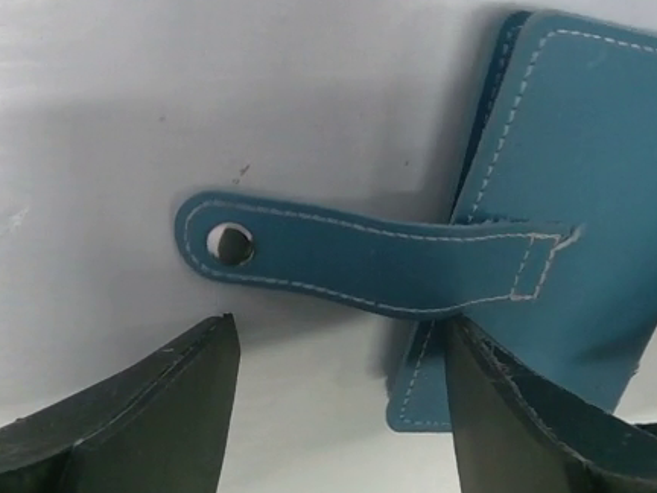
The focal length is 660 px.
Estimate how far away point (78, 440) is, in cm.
7.6
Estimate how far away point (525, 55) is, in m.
0.13
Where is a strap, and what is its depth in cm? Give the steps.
Pixel: (397, 268)
Endpoints: (178, 241), (547, 277)
Span in the image = √((547 - 178)² + (277 - 241)²) = 371 px
Actual span ≈ 8.3 cm
Distance = focal length × actual span / span in the image = 660 × 8.3 / 371 = 14.8 cm
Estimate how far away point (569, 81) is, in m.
0.13
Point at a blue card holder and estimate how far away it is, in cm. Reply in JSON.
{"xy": [618, 114], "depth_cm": 13.8}
